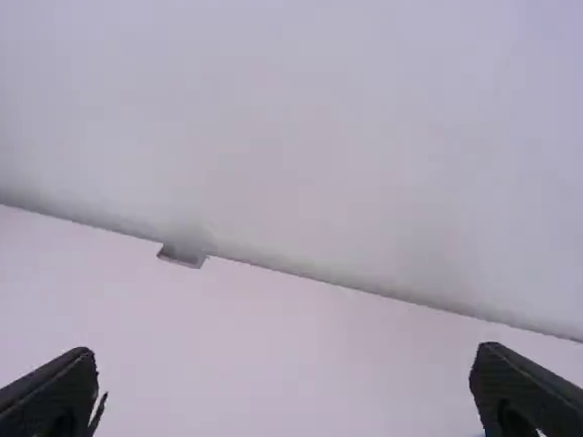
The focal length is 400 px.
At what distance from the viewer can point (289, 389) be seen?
1.345 feet

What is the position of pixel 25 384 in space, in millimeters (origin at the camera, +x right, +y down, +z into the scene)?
(-49, 31, 71)

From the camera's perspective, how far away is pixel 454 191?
449 millimetres

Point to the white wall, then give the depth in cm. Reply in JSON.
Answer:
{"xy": [312, 127], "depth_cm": 44.1}

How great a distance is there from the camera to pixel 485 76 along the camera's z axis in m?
0.375

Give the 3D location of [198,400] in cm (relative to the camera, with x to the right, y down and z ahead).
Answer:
(-9.2, 18.0, 38.8)

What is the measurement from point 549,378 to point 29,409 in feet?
0.311

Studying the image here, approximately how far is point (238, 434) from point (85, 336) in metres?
0.200

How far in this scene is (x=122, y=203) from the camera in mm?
570

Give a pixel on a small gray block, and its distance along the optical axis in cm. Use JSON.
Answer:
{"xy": [184, 255], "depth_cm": 55.5}

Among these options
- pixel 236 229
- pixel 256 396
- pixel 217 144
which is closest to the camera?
pixel 256 396

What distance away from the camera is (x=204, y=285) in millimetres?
511

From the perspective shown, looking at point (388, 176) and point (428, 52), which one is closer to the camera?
point (428, 52)

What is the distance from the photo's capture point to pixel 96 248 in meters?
0.540

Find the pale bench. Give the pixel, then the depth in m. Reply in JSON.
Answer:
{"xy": [263, 360], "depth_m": 0.433}

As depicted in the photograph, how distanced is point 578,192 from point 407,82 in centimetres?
21.7

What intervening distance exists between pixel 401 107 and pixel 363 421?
318 mm

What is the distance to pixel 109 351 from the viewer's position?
417mm

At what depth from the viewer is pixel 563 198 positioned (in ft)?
1.398

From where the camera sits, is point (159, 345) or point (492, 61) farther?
point (159, 345)
